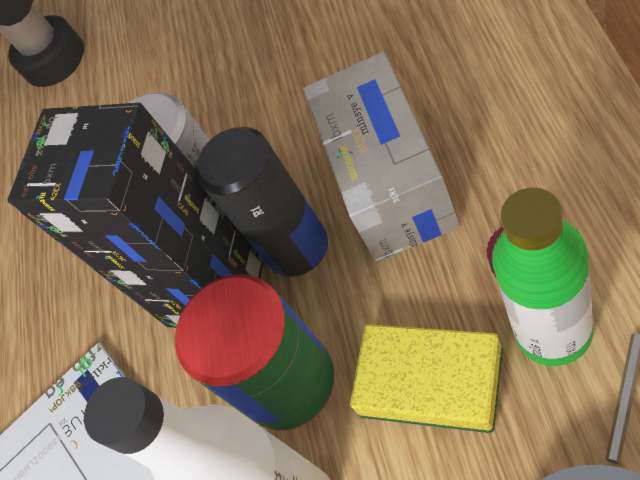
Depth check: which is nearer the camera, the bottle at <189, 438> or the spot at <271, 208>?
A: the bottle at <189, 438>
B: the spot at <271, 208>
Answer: A: the bottle at <189, 438>
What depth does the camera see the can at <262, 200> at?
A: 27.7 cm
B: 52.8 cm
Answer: B: 52.8 cm
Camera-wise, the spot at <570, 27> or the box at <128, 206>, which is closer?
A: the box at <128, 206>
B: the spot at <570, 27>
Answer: A: the box at <128, 206>
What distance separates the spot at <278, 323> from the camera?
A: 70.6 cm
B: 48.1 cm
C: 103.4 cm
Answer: B: 48.1 cm
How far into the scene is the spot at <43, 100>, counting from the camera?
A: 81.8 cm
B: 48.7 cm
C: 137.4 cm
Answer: A: 81.8 cm
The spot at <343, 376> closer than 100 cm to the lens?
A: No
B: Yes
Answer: B: Yes
